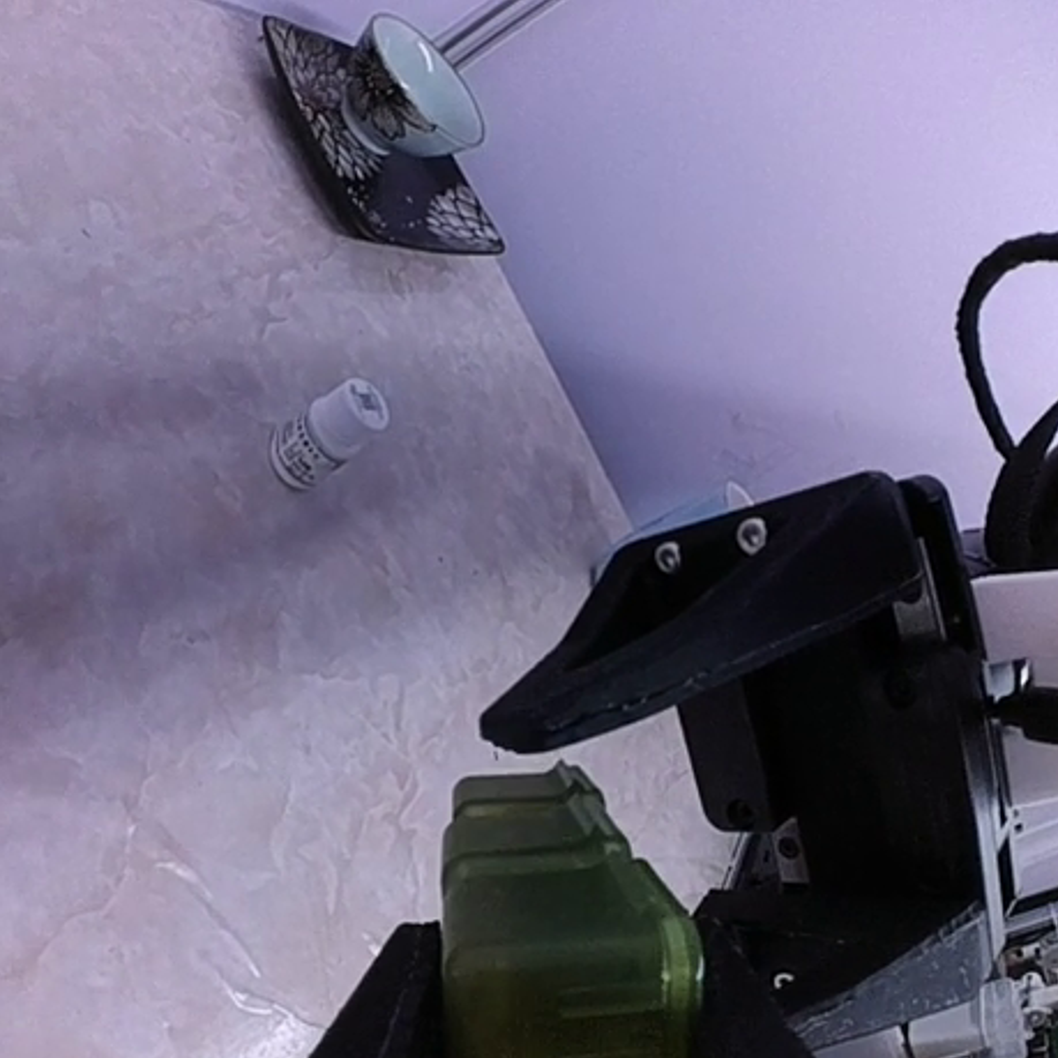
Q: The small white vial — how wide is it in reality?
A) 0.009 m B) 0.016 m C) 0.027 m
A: C
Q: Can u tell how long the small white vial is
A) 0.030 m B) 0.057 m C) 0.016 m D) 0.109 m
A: B
